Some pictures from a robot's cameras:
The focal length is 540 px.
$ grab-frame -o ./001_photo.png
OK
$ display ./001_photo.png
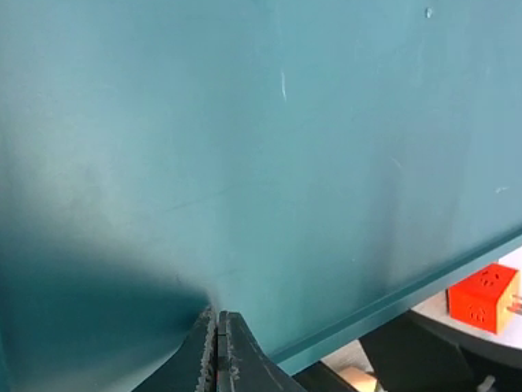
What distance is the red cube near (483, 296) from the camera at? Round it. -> 24 inches
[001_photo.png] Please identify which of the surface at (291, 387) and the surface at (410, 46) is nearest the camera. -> the surface at (291, 387)
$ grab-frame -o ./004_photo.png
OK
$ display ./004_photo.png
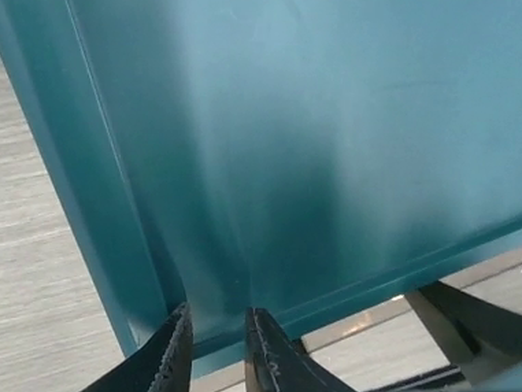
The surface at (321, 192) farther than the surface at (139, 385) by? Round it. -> 4 inches
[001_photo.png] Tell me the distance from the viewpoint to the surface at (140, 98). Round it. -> 5 inches
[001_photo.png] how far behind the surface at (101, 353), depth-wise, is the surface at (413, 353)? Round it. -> 5 inches
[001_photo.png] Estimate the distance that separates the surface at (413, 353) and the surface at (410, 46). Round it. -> 6 inches
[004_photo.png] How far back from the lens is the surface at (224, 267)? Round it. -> 7 inches
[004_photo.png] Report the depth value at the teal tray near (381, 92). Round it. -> 8 inches
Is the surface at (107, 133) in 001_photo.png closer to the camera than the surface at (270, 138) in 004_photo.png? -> yes
